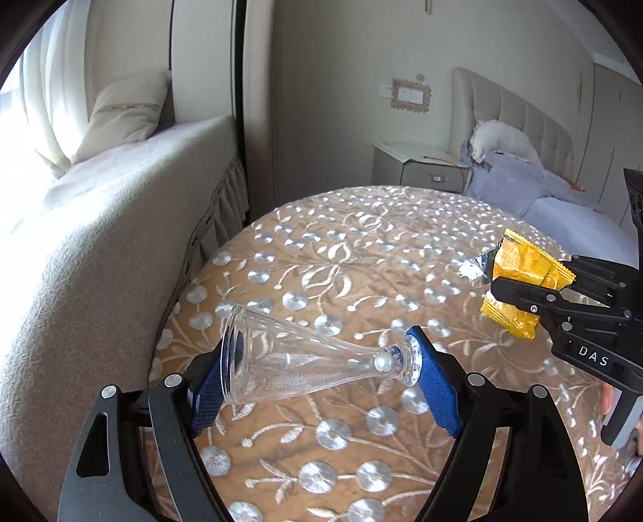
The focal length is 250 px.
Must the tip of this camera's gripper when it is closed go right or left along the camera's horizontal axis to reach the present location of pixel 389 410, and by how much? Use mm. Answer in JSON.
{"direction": "right", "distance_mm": 51}

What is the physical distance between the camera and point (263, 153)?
2.665ft

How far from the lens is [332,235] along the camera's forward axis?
1.114ft

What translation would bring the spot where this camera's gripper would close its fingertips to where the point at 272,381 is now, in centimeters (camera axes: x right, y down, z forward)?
(-2.3, 1.7, -2.7)

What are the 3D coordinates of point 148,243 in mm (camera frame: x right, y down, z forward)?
(-185, -27, 214)

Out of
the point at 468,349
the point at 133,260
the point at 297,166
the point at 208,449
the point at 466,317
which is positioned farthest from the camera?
the point at 297,166

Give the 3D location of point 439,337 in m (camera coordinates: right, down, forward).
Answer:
(0.114, 0.068, 0.217)

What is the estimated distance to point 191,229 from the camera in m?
0.346

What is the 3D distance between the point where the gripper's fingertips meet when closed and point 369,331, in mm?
105

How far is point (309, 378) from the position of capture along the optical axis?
0.107 metres

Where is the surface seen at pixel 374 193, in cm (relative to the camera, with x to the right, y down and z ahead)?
(10.0, -14.7, 46.1)

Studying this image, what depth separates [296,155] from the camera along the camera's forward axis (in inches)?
51.25

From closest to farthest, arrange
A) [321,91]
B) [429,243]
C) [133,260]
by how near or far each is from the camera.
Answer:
1. [133,260]
2. [429,243]
3. [321,91]

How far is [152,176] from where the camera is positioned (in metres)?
0.240

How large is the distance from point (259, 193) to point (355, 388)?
2.885 feet

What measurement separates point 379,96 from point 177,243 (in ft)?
4.582

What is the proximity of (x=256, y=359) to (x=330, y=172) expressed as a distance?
1450 millimetres

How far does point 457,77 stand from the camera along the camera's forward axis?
102.3 centimetres

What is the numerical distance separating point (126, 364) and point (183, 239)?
0.681ft

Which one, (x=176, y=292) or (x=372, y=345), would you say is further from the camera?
(x=176, y=292)

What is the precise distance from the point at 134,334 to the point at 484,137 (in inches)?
64.86

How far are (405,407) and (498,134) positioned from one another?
164.3 cm

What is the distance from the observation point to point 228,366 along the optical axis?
8.7 cm

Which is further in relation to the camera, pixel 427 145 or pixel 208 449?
pixel 427 145

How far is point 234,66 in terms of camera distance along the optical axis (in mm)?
638

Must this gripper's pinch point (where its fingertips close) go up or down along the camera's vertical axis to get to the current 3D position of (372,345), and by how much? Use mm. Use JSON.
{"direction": "down", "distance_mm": 34}

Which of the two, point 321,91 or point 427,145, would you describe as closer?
point 321,91
